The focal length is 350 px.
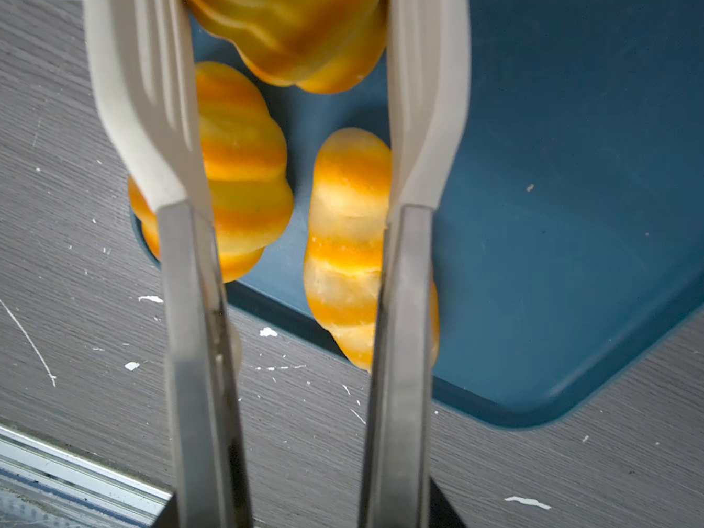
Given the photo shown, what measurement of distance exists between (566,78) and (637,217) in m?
0.07

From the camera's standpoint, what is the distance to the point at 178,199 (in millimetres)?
64

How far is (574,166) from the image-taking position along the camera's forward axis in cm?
16.5

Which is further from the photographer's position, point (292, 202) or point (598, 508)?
point (598, 508)

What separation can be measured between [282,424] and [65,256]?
178 mm

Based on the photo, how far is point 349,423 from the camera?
9.97 inches

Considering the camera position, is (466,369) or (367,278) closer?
(367,278)

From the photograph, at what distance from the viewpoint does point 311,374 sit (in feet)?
0.76

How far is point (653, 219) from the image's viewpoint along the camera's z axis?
0.18 meters

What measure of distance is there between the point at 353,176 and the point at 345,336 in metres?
0.07

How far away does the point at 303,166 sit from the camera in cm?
16.3

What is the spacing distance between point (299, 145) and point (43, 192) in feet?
0.48

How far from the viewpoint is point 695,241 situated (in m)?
0.18

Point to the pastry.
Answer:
(286, 8)

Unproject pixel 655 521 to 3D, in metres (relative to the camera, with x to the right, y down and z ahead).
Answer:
(0.220, 0.177, 0.294)

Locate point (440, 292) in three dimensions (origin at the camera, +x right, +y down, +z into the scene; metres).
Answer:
(0.046, 0.014, 0.196)

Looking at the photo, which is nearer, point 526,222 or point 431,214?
point 431,214

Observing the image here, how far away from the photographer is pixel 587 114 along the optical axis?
0.15 metres
